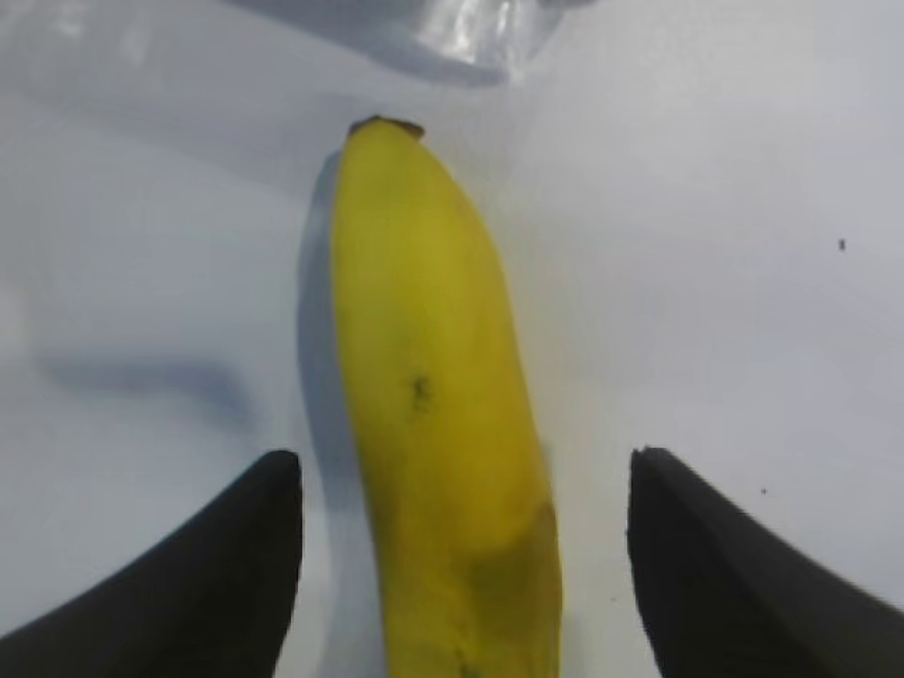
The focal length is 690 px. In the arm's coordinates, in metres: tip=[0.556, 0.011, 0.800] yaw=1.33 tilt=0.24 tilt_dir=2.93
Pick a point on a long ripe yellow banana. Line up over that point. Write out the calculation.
Long ripe yellow banana: pixel (438, 423)
Where the gripper would land: (466, 498)
Gap right in the image: about -0.005 m
Gap up in the image: about 0.015 m
Image right, in the arm's axes = (cos(yaw), sin(yaw)) = (cos(1.33), sin(1.33)) = (0.238, 0.971)
Image up, in the arm's axes = (-sin(yaw), cos(yaw)) = (-0.971, 0.238)
Move = gap right * image right + gap up * image up = -0.005 * (0.238, 0.971) + 0.015 * (-0.971, 0.238) = (-0.016, -0.001) m
Goal = tip + move = (0.556, 0.011) + (-0.016, -0.001) = (0.540, 0.010) m
Length of the move = sqrt((-0.016)^2 + (-0.001)^2) = 0.016 m
Lined up before the move (within 0.02 m)? 0.016 < 0.02, so yes
